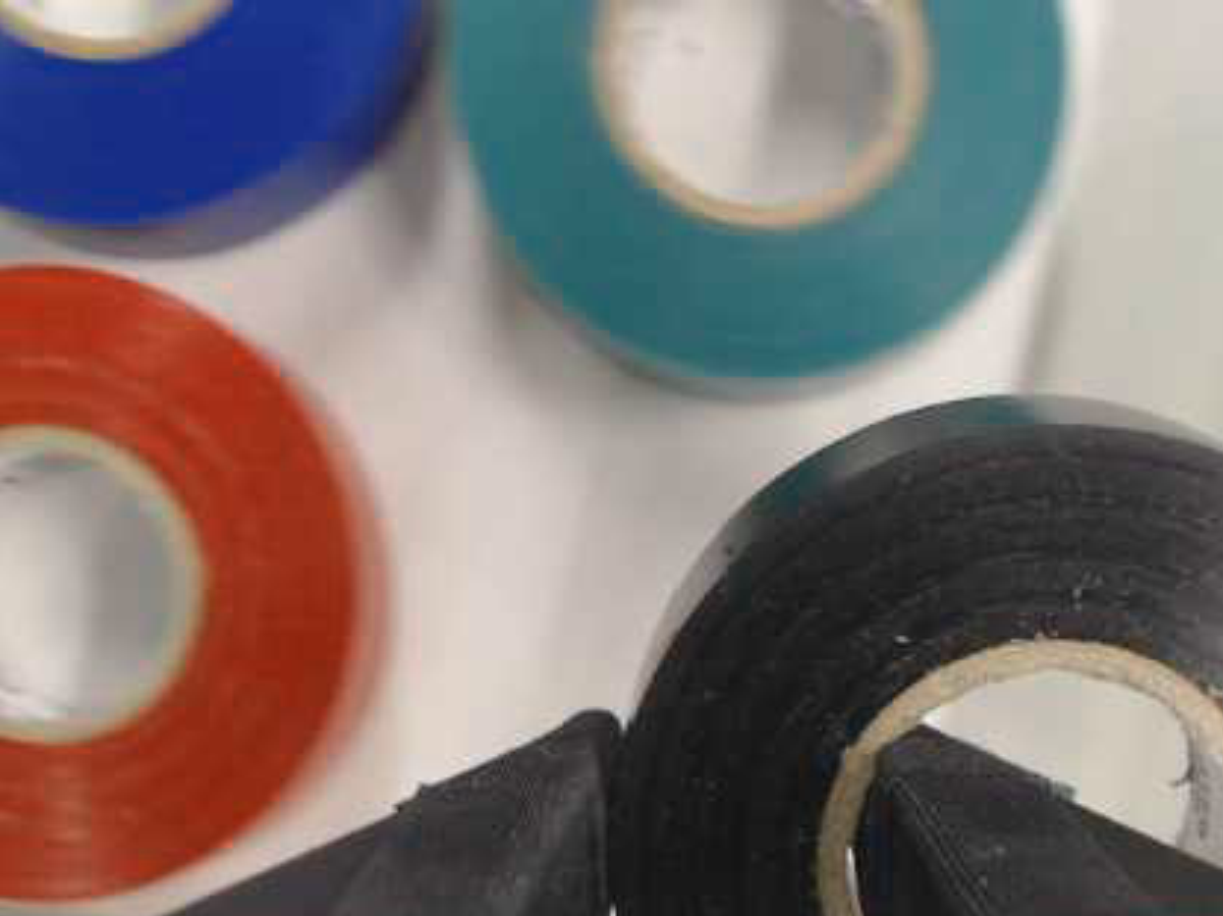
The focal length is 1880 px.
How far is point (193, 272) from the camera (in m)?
0.23
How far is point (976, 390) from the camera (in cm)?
23.0
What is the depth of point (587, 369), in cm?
23.1
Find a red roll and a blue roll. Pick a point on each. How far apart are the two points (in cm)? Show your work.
Red roll: pixel (72, 351), depth ≈ 21.5 cm
Blue roll: pixel (222, 119), depth ≈ 21.4 cm
Difference in the image plane ≈ 3.2 cm
Depth difference = 21.5 − 21.4 = 0.1 cm
Total distance = √(difference in the image plane² + depth difference²) = √(3.2² + 0.1²) = 3.2 cm
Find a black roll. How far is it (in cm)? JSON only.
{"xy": [982, 528], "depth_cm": 13.5}
